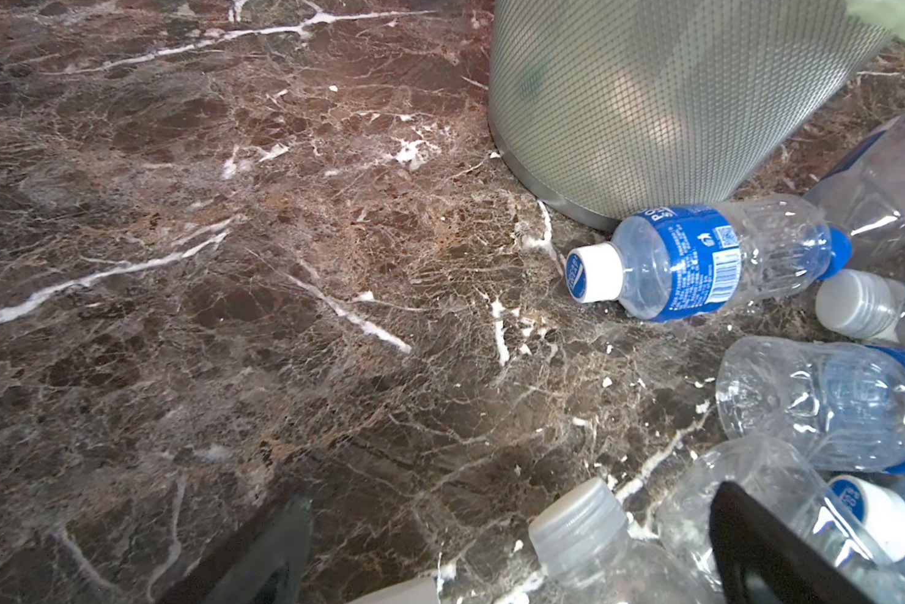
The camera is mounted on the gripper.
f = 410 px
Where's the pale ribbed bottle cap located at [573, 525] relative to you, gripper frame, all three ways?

0.027 m right; 0.070 m down; 0.042 m forward

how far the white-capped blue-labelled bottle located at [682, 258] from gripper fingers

About 0.169 m

